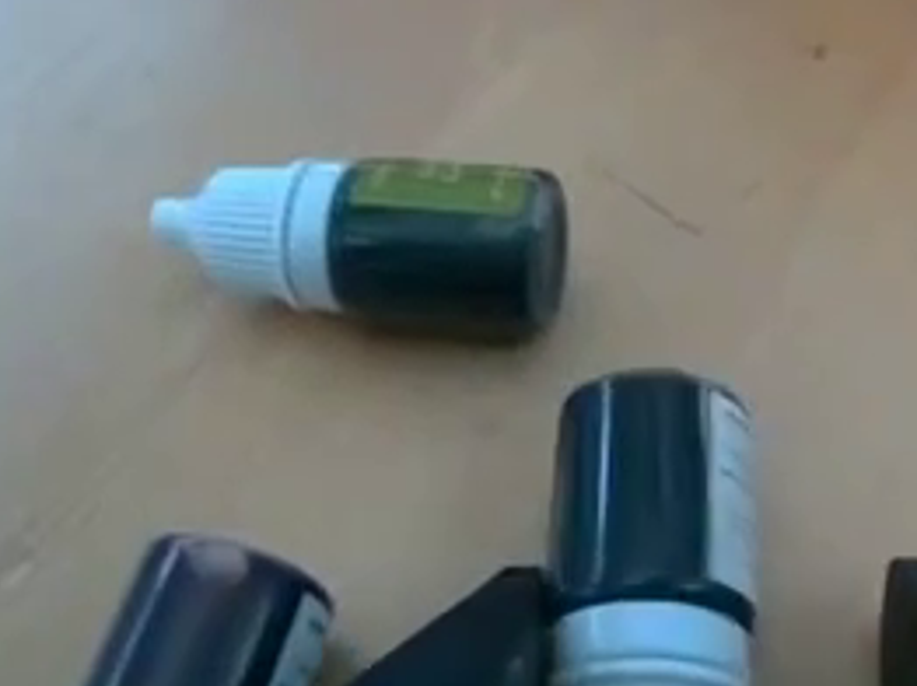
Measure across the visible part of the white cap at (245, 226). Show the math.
Physical size ≈ 1.4 cm
Edges: (240, 293), (250, 171)
Size in pixels = √((250 - 240)² + (293 - 171)²) = 122 px
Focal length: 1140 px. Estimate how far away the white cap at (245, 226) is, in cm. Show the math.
Depth = focal length · physical size / size in pixels = 1140 · 1.4 / 122 = 13.1 cm
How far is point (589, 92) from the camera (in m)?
0.157
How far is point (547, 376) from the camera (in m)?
0.129
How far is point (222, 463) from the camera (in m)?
0.125
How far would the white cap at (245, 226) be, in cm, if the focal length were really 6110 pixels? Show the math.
Depth = focal length · physical size / size in pixels = 6110 · 1.4 / 122 = 70.1 cm
